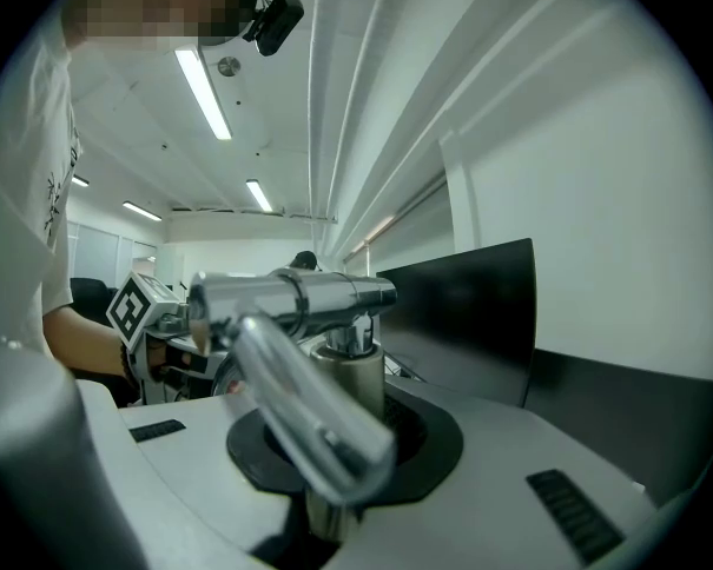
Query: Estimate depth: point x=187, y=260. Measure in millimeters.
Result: 3369 millimeters.
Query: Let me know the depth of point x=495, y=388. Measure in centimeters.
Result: 25.8 centimeters.
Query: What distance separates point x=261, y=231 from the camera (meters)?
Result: 4.036 meters.
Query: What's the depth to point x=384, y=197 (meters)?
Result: 1.243 meters.
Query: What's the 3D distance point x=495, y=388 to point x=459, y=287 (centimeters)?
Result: 21.2 centimeters.
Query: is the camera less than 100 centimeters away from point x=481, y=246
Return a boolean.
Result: True
